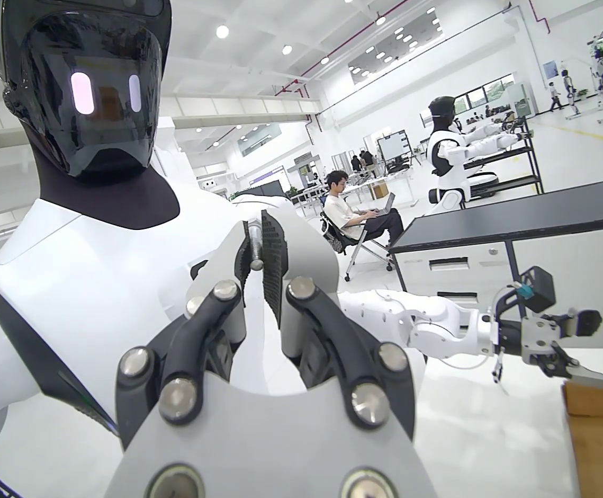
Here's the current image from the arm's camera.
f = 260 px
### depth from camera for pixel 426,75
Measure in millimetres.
6015 millimetres

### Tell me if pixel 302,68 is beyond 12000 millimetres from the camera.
No

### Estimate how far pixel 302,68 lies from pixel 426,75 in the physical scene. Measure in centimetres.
319.7 centimetres

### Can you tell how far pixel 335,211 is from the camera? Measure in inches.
121.4 inches

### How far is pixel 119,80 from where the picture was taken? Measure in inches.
8.7 inches

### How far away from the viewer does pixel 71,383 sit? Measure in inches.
8.7 inches

